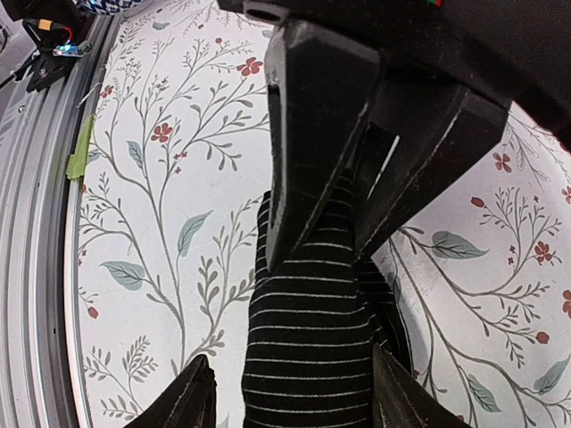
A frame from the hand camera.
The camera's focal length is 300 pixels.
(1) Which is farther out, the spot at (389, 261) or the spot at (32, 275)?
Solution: the spot at (32, 275)
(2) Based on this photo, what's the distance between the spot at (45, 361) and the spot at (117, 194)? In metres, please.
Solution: approx. 0.125 metres
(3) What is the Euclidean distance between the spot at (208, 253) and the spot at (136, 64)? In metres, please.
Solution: approx. 0.192 metres
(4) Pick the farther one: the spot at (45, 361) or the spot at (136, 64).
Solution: the spot at (136, 64)
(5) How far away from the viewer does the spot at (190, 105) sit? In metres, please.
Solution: approx. 0.191 metres
